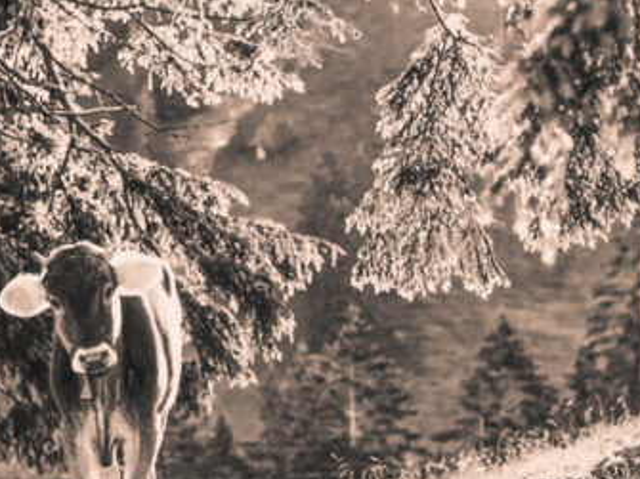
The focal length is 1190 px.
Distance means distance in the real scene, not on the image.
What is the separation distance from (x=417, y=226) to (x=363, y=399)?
147 ft

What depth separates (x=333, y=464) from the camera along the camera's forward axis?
46.3 m

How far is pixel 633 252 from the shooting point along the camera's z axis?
50245 mm

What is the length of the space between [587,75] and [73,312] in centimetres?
412

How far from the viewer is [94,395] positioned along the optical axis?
777 cm

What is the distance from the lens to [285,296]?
9702 millimetres

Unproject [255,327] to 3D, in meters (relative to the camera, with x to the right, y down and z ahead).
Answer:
(-0.54, 0.73, 9.78)

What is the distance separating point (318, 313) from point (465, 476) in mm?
64442

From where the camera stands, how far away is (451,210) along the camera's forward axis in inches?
365

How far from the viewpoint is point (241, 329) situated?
970cm

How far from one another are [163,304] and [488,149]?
2.70 meters

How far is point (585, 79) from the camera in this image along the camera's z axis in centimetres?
439

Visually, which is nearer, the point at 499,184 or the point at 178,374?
the point at 499,184

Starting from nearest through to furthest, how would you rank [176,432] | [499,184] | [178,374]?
[499,184]
[178,374]
[176,432]

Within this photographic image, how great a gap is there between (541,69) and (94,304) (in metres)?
4.04

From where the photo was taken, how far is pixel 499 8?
20.0ft

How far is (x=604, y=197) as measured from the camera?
9401 millimetres

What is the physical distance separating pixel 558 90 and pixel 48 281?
4.28 metres

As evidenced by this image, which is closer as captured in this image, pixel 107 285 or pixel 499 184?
pixel 499 184

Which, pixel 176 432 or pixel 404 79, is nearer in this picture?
pixel 404 79

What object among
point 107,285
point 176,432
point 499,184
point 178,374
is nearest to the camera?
point 499,184

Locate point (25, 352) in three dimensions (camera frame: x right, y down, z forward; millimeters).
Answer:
(-2394, 918, 9666)

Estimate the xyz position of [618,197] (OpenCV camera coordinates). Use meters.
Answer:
(2.37, -0.33, 9.42)
